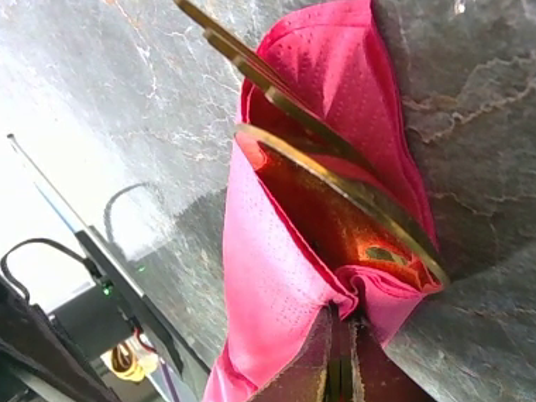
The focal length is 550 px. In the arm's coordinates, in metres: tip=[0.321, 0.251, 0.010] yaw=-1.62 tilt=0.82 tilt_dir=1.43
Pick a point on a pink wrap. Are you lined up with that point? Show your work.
Pink wrap: at (327, 51)
Where the gripper would land if lowered straight down: (357, 311)
Gap right in the image ≈ -0.001 m
Gap up in the image ≈ 0.077 m
Image right, in the arm's axes = (cos(yaw), sin(yaw)) = (cos(-1.62), sin(-1.62)) = (-0.049, -0.999)
Image up, in the arm's axes = (-sin(yaw), cos(yaw)) = (0.999, -0.049)
Move = gap right × image right + gap up × image up = -0.001 × (-0.049, -0.999) + 0.077 × (0.999, -0.049) = (0.077, -0.003) m
Goal = tip + move = (0.321, 0.251) + (0.077, -0.003) = (0.398, 0.248) m
Distance to move = √(0.077² + (-0.003)²) = 0.077 m
Lined up (within 0.02 m)? 0.077 ≥ 0.02, so no
